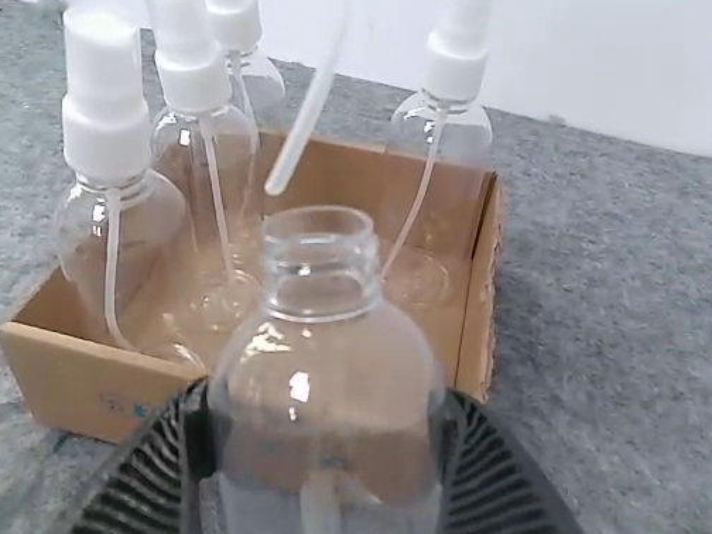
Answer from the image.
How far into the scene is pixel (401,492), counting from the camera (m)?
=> Roughly 0.117 meters from the viewpoint.
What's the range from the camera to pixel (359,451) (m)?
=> About 0.114 meters from the camera.
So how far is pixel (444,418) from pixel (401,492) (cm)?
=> Looks like 1.5 centimeters.
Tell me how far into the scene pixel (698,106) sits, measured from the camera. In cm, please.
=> 45.7 centimeters.
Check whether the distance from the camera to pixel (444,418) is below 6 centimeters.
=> No.
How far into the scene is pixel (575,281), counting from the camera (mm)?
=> It's roughly 365 millimeters from the lens.
